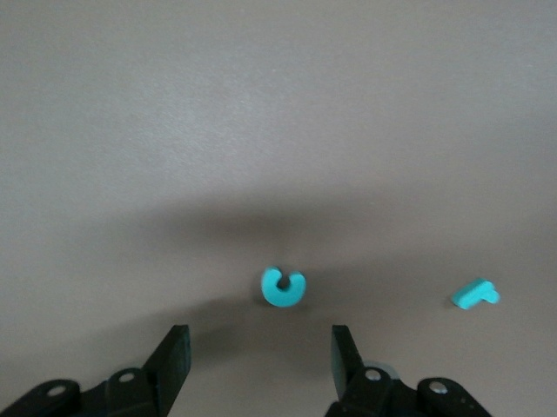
The straight-line distance between the surface at 119,256 and the surface at 458,76 is 9 inches.
The estimated distance from the surface at 182,29 to the surface at 298,405 is 9 inches.
Of the surface at 471,189 and the surface at 182,29, the shallower in depth is the surface at 182,29.
Relative to the camera, the surface at 457,31 sits at a depth of 8 inches.
